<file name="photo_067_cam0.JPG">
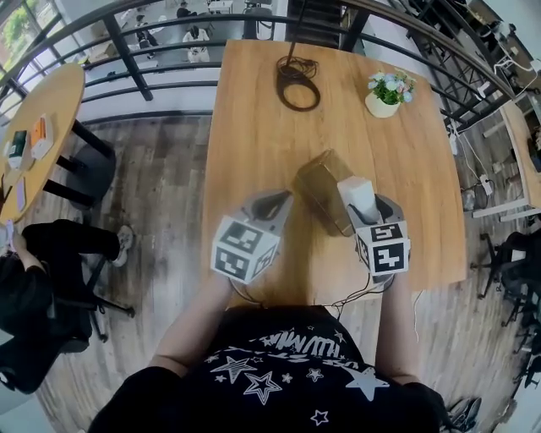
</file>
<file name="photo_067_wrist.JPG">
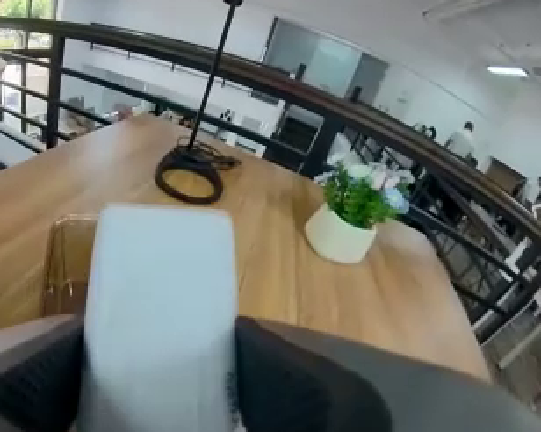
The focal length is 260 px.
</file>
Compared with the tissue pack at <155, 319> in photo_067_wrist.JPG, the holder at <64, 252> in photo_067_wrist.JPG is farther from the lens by 128 millimeters.
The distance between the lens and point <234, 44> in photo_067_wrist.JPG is 5357 millimeters.
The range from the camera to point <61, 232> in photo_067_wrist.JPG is 189 millimeters.
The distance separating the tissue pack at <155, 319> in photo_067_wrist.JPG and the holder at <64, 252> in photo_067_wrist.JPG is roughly 206 millimeters.
